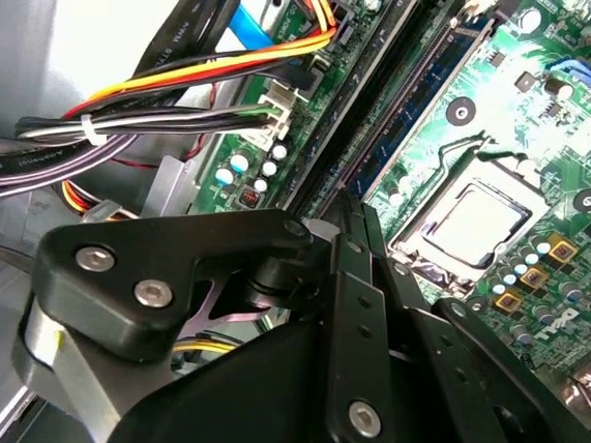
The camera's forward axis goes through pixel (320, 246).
Question: position of the white logo wrt camera, x right, y down, z forward, units millimetres?
Answer: (136, 38, 223)

Question: Compute the position of the processor socket relative to the camera in millimetres. Axis convention: x right, y down, z forward.
Answer: (70, -11, 190)

